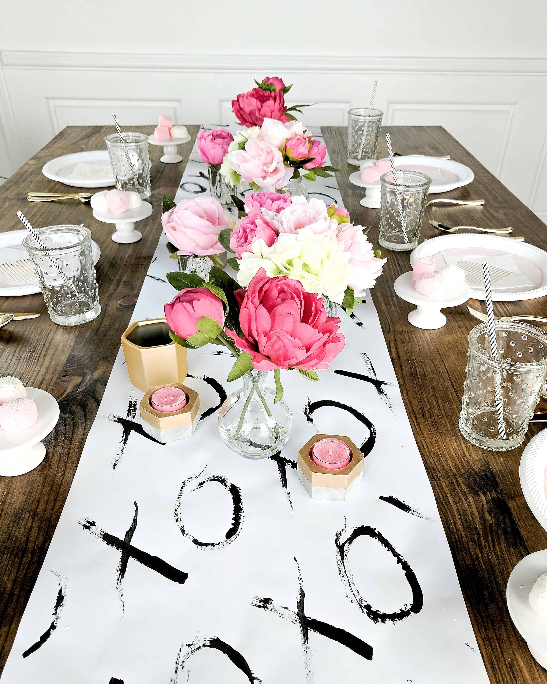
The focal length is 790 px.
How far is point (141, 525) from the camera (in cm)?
74.4
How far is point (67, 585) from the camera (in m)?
0.699
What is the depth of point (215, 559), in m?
0.718
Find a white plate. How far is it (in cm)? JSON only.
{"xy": [431, 169], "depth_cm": 153.6}
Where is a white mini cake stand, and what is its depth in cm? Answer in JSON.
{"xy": [427, 304], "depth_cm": 98.5}
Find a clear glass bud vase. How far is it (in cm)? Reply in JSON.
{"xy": [254, 419], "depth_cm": 81.6}
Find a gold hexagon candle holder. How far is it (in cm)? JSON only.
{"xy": [153, 355], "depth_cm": 86.1}
